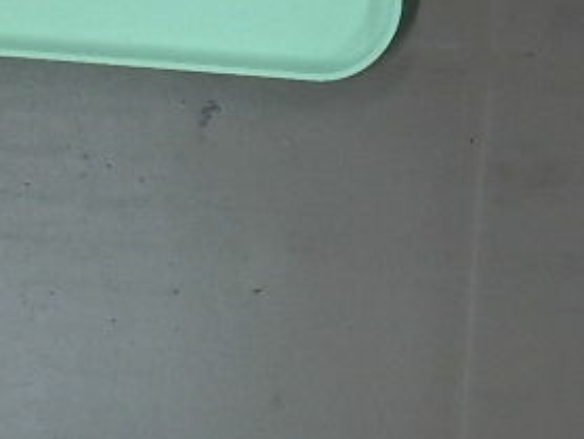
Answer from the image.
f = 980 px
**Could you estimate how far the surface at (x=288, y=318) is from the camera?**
44 centimeters.

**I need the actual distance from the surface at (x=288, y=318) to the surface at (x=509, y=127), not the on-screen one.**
13 centimeters.

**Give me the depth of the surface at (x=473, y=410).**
44 centimeters.

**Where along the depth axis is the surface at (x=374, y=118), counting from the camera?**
43 centimeters.

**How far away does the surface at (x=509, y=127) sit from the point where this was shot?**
42 centimeters.

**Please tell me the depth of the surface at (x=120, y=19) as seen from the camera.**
43 centimeters.

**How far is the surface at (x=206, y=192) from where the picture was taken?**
44 centimeters.

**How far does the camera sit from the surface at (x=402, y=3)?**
42 centimeters.

